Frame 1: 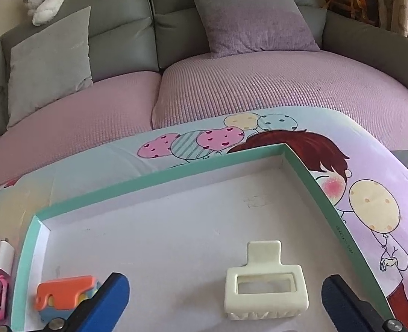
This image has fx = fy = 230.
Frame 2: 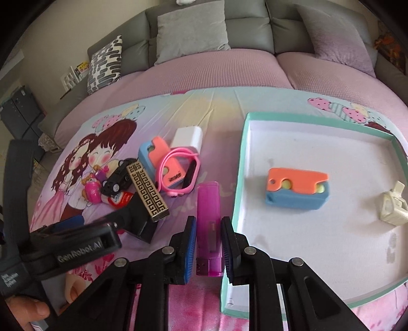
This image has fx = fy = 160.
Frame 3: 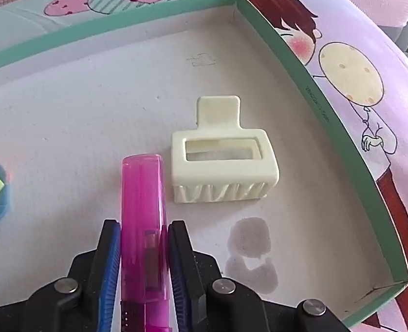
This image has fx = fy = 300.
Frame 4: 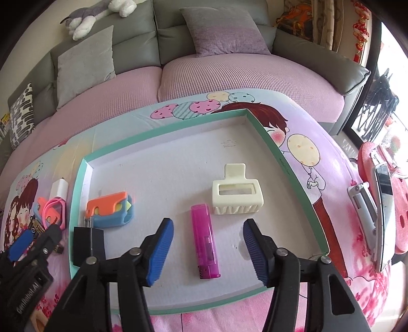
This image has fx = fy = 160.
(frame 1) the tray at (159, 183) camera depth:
226mm
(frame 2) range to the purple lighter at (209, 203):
125mm
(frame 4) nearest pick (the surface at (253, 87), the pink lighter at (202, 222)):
The pink lighter at (202, 222)
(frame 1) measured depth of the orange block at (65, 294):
143mm
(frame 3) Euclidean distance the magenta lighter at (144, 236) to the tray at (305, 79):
136mm
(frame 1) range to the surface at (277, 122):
320mm
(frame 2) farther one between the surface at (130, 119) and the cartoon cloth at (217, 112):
The surface at (130, 119)
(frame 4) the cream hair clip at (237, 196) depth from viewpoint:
151mm
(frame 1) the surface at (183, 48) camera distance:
810mm
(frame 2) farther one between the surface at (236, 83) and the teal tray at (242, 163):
The surface at (236, 83)
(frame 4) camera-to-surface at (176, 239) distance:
163mm
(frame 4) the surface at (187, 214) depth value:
178mm
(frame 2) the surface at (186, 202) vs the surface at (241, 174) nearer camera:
The surface at (241, 174)
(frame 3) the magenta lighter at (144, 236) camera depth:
115mm
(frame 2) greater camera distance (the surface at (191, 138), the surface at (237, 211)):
The surface at (191, 138)
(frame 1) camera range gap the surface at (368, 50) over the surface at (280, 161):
396mm
